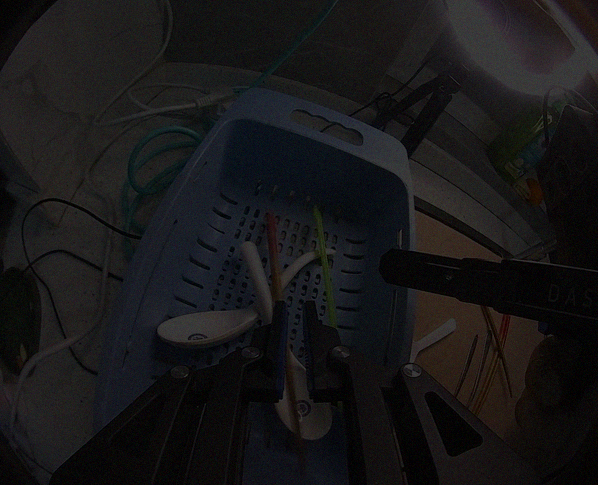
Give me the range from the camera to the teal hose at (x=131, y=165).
About 14.9 cm.

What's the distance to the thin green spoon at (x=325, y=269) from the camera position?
About 20.5 cm.

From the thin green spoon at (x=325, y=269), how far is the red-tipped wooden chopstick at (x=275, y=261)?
About 4.6 cm.

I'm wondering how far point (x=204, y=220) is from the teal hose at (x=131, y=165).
About 8.4 cm.

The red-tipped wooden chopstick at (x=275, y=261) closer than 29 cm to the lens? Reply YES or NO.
YES.

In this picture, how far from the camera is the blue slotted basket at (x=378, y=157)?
About 19.1 cm.

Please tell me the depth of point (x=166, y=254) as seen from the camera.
About 13.3 cm.

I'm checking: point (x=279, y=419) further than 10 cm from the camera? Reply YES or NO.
YES.

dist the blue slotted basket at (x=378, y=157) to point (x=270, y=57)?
About 23.5 cm.

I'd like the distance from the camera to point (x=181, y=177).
About 13.4 cm.

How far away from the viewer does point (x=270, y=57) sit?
About 25.1 cm.

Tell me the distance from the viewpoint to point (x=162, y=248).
About 12.9 cm.

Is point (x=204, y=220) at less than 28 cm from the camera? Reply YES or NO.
YES.

